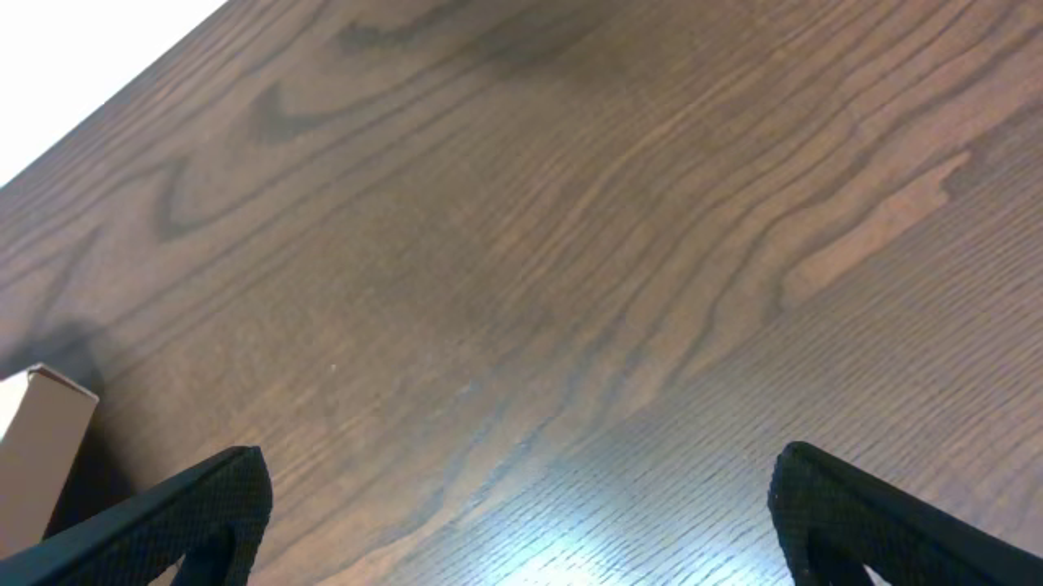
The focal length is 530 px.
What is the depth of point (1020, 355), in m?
0.271
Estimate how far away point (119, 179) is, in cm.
34.0
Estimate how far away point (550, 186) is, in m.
0.304
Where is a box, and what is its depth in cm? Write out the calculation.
Position in the image: (49, 406)
Opposite edges: (48, 368), (48, 523)
Apparent span = 523 - 368 = 155 px
True span ~ 8.6 cm
Depth = focal length * true span / apparent span = 530 * 8.6 / 155 = 29.4 cm
